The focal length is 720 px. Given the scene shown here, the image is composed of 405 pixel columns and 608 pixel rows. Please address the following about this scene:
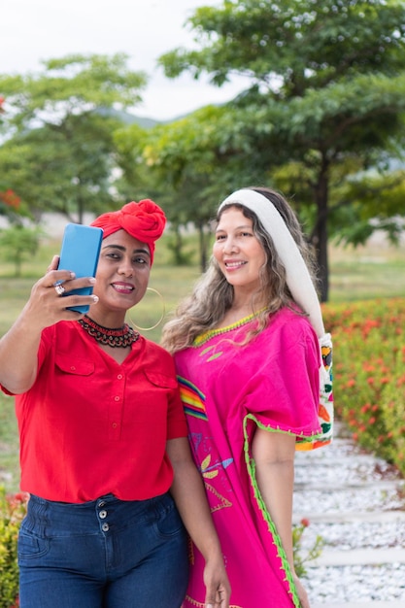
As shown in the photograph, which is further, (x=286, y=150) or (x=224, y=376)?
(x=286, y=150)

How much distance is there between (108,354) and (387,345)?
5.07 metres

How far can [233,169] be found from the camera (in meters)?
13.1

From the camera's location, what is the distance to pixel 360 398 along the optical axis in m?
5.70

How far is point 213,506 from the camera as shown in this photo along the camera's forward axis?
199 centimetres

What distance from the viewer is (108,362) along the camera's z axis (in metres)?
1.80

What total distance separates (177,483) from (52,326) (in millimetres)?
551

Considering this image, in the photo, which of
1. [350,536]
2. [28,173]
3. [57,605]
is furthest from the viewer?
[28,173]

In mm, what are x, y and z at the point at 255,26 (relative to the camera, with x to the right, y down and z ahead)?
(941, -4885, 12711)

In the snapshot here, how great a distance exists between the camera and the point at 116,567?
1725 mm

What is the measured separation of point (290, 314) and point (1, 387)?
816 millimetres

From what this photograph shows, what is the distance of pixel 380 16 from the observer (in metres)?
12.5

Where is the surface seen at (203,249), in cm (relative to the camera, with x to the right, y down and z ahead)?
(4, -212, 2783)

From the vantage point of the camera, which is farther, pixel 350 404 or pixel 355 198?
pixel 355 198

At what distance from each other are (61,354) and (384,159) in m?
14.6

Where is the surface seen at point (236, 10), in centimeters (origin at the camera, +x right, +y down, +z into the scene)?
(59, -510, 1252)

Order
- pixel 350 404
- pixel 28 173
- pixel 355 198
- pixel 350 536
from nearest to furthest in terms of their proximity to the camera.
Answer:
pixel 350 536, pixel 350 404, pixel 355 198, pixel 28 173

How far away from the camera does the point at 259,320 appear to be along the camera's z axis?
2.03m

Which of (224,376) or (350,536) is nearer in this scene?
(224,376)

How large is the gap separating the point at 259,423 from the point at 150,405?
1.00ft

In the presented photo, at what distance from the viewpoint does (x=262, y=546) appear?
1.93 meters

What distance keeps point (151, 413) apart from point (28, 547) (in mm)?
431

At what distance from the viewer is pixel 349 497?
4.60 m
